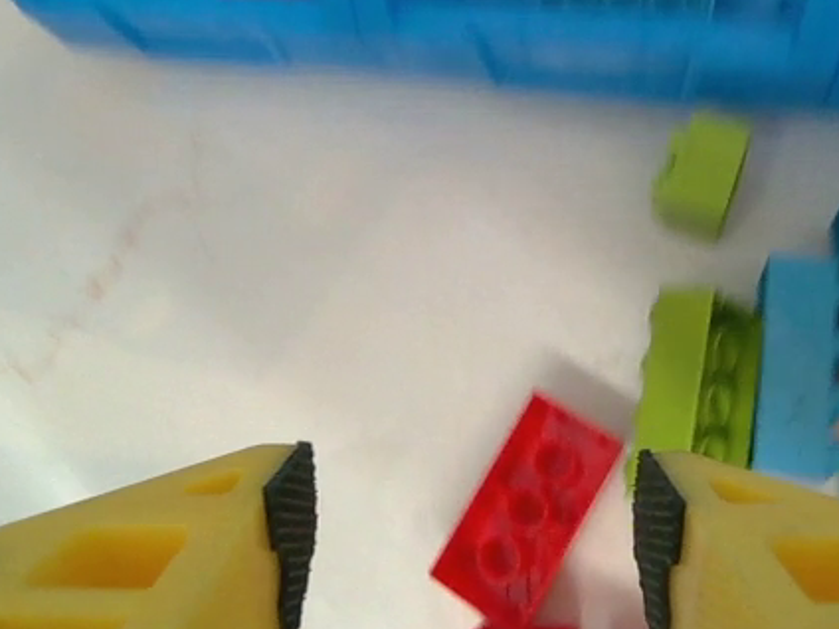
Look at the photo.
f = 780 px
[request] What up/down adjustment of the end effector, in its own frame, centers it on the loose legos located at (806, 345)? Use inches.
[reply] down by 2.4 inches
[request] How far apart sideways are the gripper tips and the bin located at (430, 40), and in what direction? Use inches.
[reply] left by 0.6 inches
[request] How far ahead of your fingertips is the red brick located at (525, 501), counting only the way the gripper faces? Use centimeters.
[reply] approximately 10.0 centimeters
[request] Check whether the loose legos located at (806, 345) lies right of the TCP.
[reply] yep
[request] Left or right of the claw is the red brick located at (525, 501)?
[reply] right
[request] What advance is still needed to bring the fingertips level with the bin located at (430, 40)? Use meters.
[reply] approximately 0.188 meters
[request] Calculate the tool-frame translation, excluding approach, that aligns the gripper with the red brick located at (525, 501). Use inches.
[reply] right by 0.6 inches, down by 4.4 inches
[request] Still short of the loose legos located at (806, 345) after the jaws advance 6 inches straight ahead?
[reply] nope
